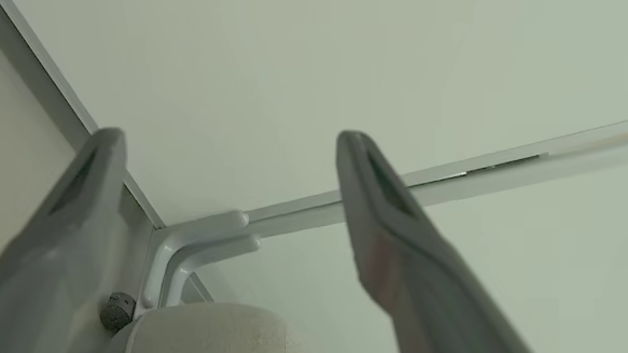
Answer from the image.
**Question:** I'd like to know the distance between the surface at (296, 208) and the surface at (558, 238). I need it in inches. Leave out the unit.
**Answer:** 18.4

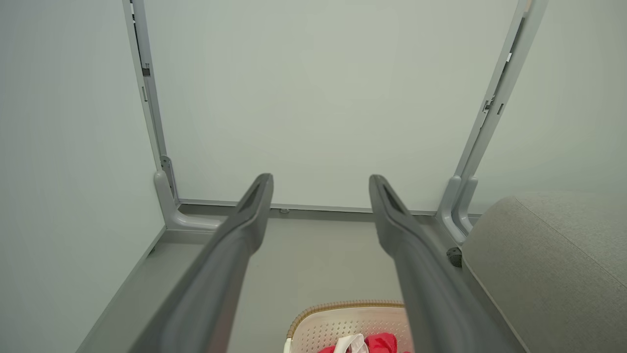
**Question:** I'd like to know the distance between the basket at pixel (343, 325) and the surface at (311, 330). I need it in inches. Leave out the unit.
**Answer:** 2.7

